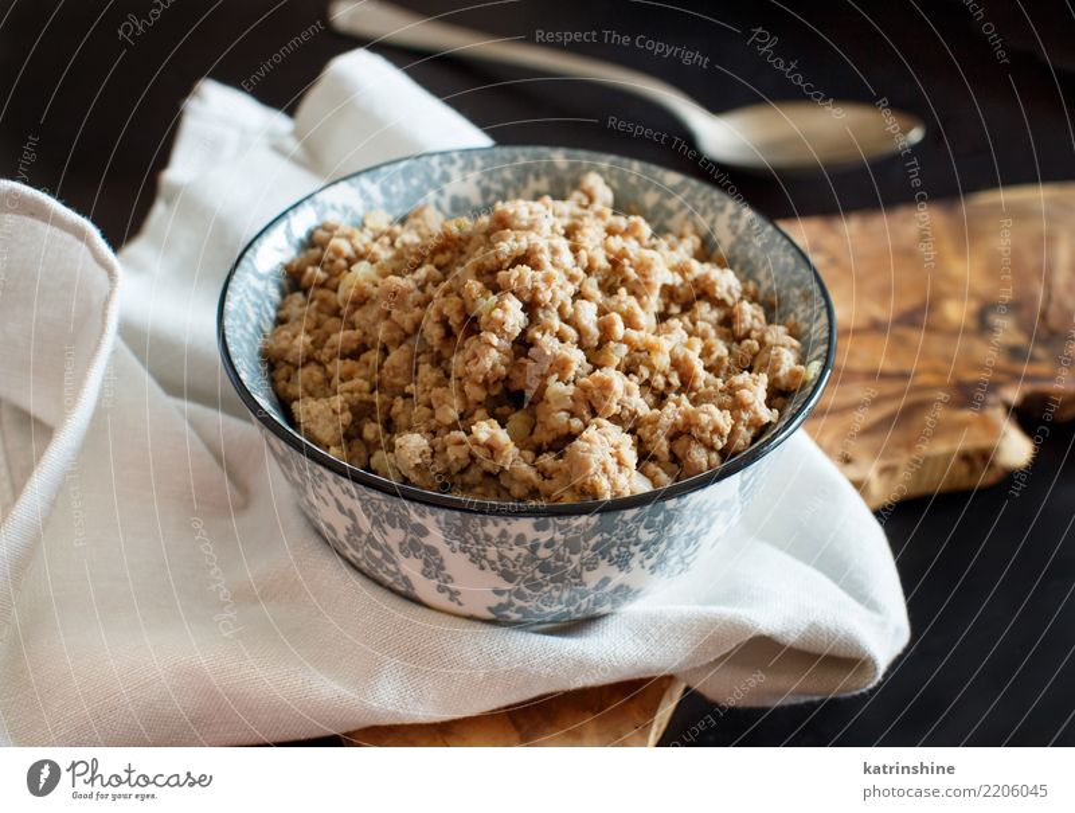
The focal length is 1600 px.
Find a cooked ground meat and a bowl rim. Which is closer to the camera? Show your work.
Cooked ground meat: pixel (527, 351), depth ≈ 41.2 cm
Bowl rim: pixel (491, 504), depth ≈ 37.3 cm
Compare the depths: 37.3 < 41.2
Closer to the camera: bowl rim
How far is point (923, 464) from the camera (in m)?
0.50
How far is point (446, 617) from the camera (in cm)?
42.1
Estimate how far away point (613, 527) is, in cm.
38.4
